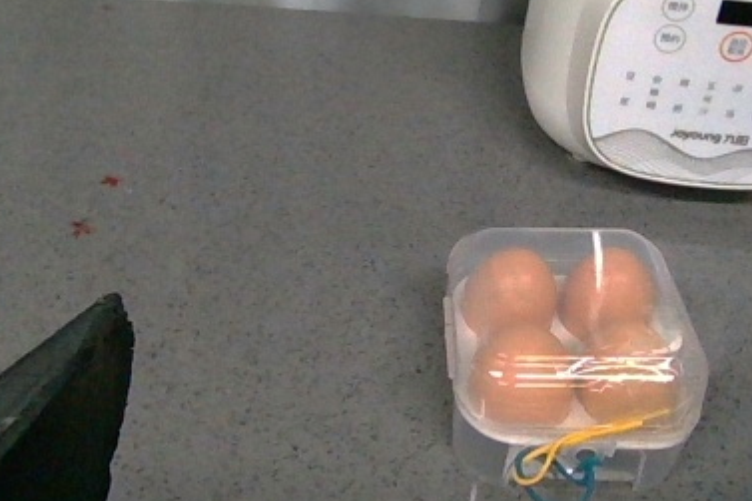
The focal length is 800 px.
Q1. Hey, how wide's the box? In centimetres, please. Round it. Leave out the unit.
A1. 10

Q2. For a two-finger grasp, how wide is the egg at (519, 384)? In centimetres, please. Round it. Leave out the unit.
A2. 4

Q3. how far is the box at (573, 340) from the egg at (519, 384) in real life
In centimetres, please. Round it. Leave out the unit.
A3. 5

